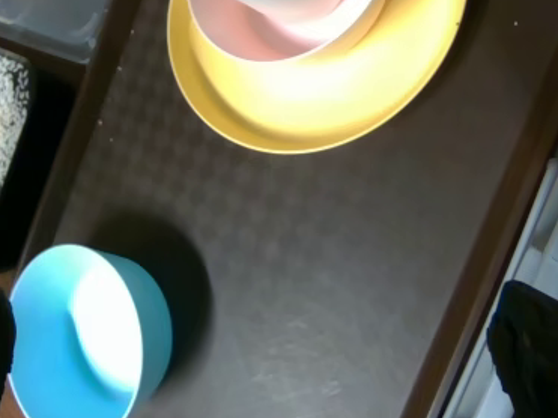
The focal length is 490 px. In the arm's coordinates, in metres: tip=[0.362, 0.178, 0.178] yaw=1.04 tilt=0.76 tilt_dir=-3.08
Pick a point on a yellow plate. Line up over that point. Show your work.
Yellow plate: at (289, 107)
Going straight down, the gripper lands at: (411, 272)
Gap right in the image ≈ -0.066 m
Gap up in the image ≈ 0.096 m
Image right, in the arm's axes = (cos(yaw), sin(yaw)) = (cos(1.04), sin(1.04)) = (0.506, 0.862)
Image up, in the arm's axes = (-sin(yaw), cos(yaw)) = (-0.862, 0.506)
Move = gap right × image right + gap up × image up = -0.066 × (0.506, 0.862) + 0.096 × (-0.862, 0.506) = (-0.116, -0.008) m
Target = tip + move = (0.362, 0.178) + (-0.116, -0.008) = (0.246, 0.170) m
Distance to move = √((-0.116)² + (-0.008)²) = 0.116 m
Lined up before the move (within 0.02 m)? 0.116 ≥ 0.02, so no
